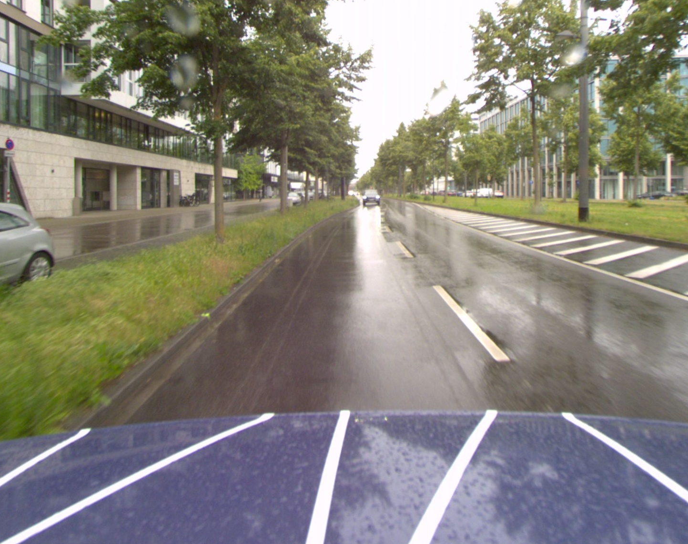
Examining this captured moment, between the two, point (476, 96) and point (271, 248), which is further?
point (476, 96)

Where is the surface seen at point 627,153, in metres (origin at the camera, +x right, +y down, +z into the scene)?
(31.42, -13.08, 46.28)

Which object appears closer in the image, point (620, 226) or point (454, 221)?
point (620, 226)

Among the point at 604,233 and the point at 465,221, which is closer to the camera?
the point at 604,233

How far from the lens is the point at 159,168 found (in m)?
36.2

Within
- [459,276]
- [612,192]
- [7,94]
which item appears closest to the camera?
[459,276]

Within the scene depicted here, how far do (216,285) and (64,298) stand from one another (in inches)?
77.7

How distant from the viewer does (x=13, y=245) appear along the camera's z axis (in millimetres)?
6463

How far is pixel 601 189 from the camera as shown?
74254 millimetres

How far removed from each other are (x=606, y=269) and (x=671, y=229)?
29.9 ft

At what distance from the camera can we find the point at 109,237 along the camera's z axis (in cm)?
1602

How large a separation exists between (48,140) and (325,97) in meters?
15.3

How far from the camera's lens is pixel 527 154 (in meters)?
48.1

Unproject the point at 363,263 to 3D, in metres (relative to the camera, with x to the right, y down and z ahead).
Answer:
(0.46, -0.24, 10.25)

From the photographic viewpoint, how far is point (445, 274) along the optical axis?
875cm

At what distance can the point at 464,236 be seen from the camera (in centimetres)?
1498

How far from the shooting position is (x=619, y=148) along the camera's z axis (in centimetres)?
4664

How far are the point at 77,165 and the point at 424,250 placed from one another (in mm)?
24462

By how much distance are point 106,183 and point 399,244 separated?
28534mm

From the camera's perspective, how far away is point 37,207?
22214 mm

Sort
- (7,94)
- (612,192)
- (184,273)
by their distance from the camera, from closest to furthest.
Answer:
(184,273) < (7,94) < (612,192)

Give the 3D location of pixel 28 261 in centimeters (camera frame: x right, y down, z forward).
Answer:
(-481, -18, 672)

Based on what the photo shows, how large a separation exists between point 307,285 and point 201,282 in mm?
1769
